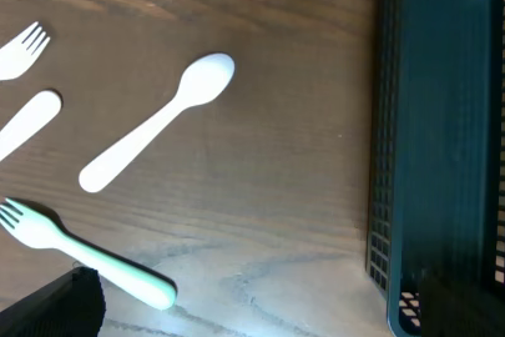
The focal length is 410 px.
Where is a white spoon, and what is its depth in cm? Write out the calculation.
Pixel: (208, 73)
Opposite edges: (88, 191), (228, 56)
Span in the image = sqrt((228 - 88)^2 + (191 - 56)^2) = 194 px
True span ≈ 15.9 cm
Distance = focal length * true span / span in the image = 410 * 15.9 / 194 = 33.6 cm
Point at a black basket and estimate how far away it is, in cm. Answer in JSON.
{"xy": [478, 139], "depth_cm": 35.0}
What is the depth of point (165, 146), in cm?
33.5
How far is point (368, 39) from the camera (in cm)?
35.0
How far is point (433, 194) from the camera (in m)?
0.35
